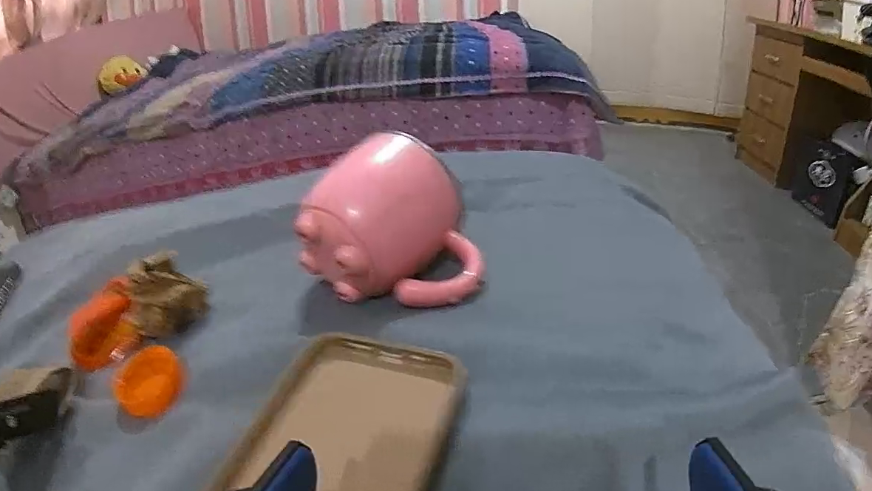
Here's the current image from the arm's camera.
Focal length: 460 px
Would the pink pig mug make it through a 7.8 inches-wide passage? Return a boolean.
True

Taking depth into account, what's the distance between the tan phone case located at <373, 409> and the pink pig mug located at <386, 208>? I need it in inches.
Approx. 3.8 inches.

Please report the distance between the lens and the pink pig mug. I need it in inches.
Approx. 8.4 inches.

